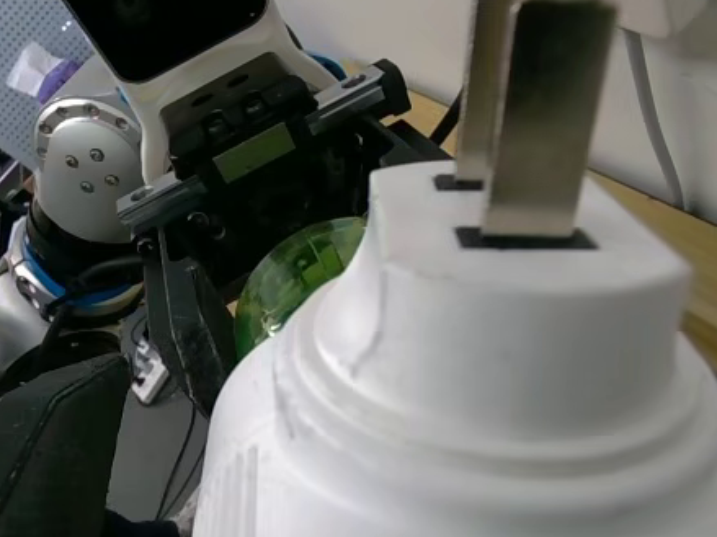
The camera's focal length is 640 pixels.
How far is the point at column 18, row 402 from me, looking through this camera? Report lengths in cm. Reply in plain English. Around 7.5 centimetres.
How far is the point at column 7, row 346 from me, looking through this camera? Report lengths in cm. Reply in plain English. Around 30.6 centimetres.
How far is the point at column 196, row 275 from me, looking through this camera? Report lengths in cm. Reply in plain English. Around 15.2 centimetres.
How far is the point at column 54, row 273 from me, looking through this camera? Report lengths in cm. Reply in plain English. Around 29.2 centimetres.
How far is the point at column 255, row 199 from me, looking through this camera? Report lengths in cm. Reply in plain English. Around 16.9 centimetres.
How far is the point at column 275, row 265 from me, looking through this camera? Report lengths in cm. Reply in plain English. Around 14.1 centimetres.
Along the viewing direction, how far away is the point at column 412, row 521? Report lengths in cm. Reply in plain English. The point at column 412, row 521 sits about 5.5 centimetres away.
What's the straight distance from the point at column 412, row 521 over to the point at column 275, row 265? Report lengths in cm. Reply in plain English. Best guess: 9.1 centimetres.
